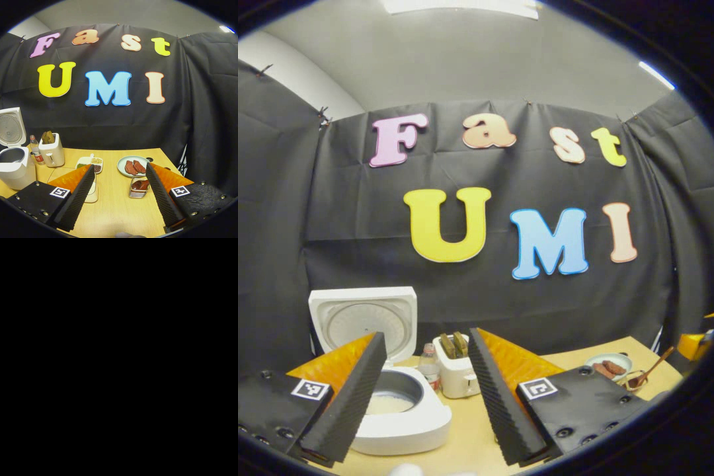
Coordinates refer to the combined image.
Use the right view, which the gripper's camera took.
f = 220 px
Query: What's farther from the viewpoint: the spot at pixel 476,258 or the spot at pixel 359,378?
1) the spot at pixel 476,258 2) the spot at pixel 359,378
Result: 1)
Query: Any idea how far the spot at pixel 351,237 is from the spot at pixel 359,378?
1) 74.4 inches 2) 51.1 inches 3) 35.0 inches 4) 24.0 inches
Result: 3)
Query: What depth does the camera see the spot at pixel 584,223 at?
1) 33.3 inches 2) 178.0 inches 3) 101.8 inches 4) 58.2 inches
Result: 1)
Query: From the spot at pixel 379,185, how far is the spot at pixel 382,235?
1) 10.2 inches 2) 16.6 inches 3) 3.9 inches 4) 6.3 inches
Result: 1)
